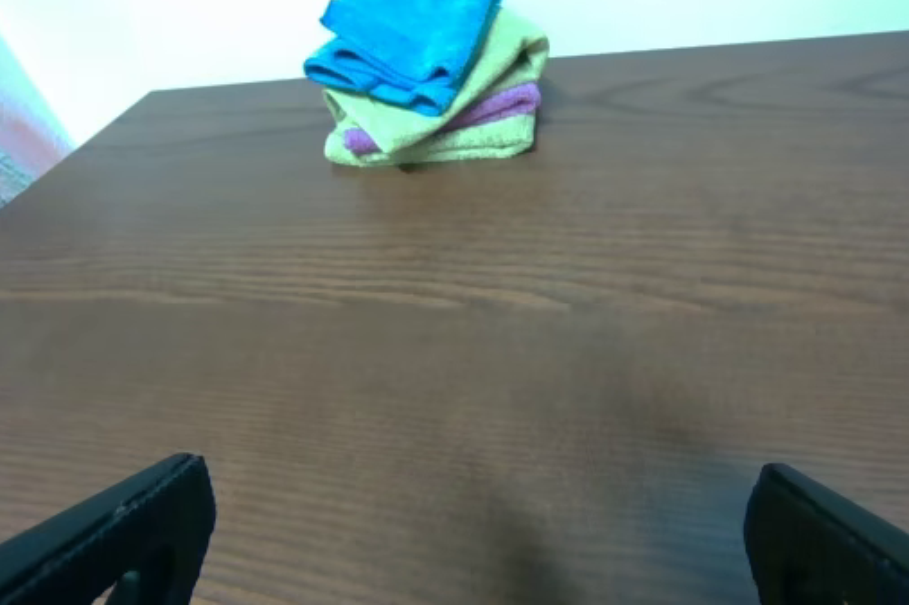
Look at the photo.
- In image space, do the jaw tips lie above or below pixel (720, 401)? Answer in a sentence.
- In the picture, the jaw tips are below pixel (720, 401).
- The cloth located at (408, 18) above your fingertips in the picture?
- Yes.
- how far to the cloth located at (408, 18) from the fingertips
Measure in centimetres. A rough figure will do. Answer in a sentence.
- From the end effector fingertips to the cloth located at (408, 18) it is 41 cm.
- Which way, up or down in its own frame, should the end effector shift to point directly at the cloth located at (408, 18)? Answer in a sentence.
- For pointing at the cloth located at (408, 18), the required vertical shift in the gripper's frame is up.
